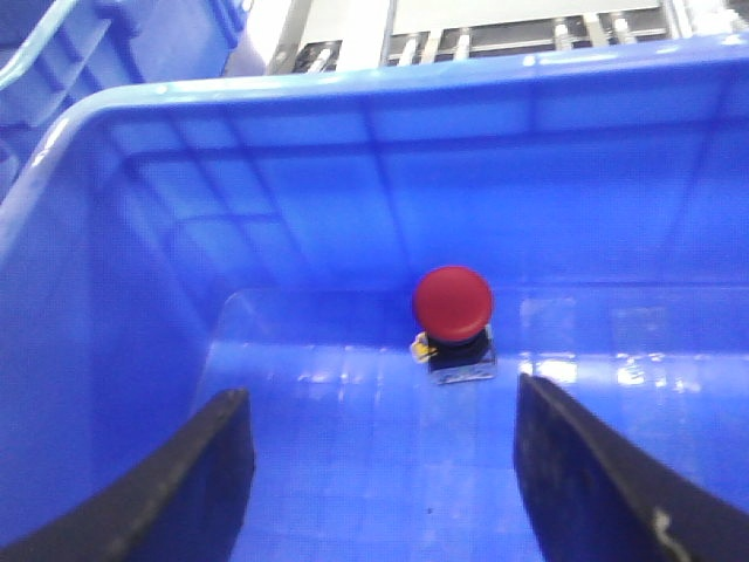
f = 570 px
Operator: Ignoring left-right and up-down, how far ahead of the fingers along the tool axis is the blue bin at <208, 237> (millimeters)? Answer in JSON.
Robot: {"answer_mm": 219}
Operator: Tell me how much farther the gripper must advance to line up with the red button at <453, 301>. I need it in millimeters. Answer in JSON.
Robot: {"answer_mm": 141}
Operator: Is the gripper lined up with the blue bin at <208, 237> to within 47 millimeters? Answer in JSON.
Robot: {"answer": false}
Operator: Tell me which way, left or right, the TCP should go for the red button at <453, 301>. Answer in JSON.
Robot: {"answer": "right"}
